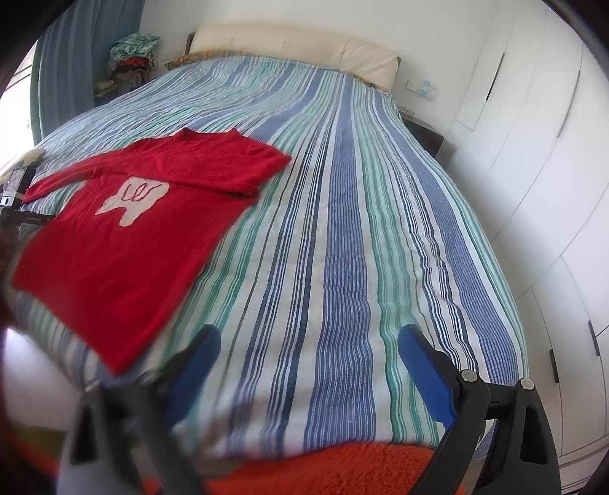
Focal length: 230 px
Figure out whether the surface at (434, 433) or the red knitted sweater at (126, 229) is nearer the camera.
the surface at (434, 433)
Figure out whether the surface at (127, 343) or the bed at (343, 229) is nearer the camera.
the surface at (127, 343)
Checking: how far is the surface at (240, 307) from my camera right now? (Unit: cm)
21.2 cm
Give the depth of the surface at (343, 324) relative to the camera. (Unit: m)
0.223 m
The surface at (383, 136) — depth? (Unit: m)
0.709 m
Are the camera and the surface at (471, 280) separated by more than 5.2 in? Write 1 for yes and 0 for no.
1
